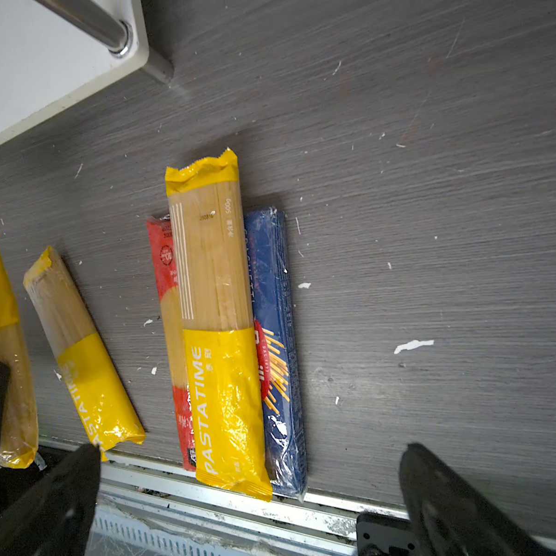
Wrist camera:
- lateral correction for the yellow PASTATIME bag at (107,413): Left by 21 centimetres
- the dark-blue Barilla spaghetti pack at (265,223) forward offset from fingertips along the approach axis: 23 centimetres
- end effector to the yellow PASTATIME bag at (107,413) axial: 24 centimetres
